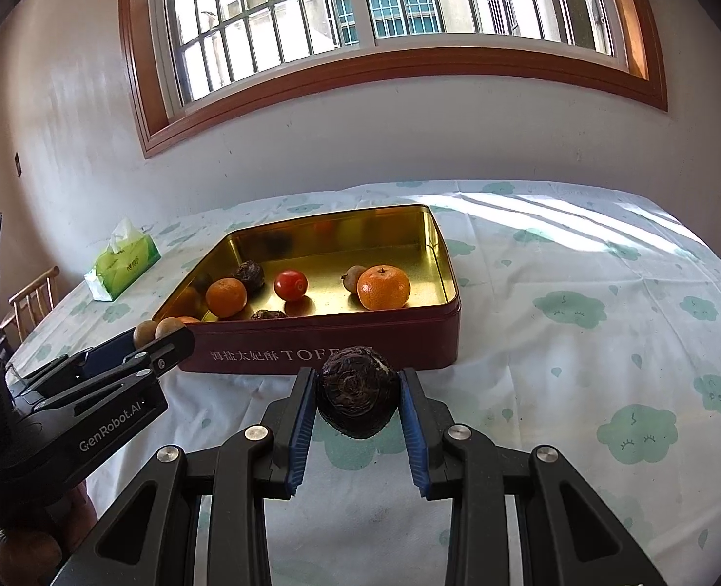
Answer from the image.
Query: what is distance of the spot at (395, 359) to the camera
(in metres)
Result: 0.186 metres
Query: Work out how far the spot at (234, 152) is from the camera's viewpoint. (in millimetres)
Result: 698 millimetres
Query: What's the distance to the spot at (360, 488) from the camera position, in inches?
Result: 5.1 inches
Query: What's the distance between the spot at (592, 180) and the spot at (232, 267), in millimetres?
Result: 763 millimetres
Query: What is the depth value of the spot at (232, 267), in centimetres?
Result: 34.1 centimetres
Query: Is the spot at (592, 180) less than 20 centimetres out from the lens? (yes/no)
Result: no
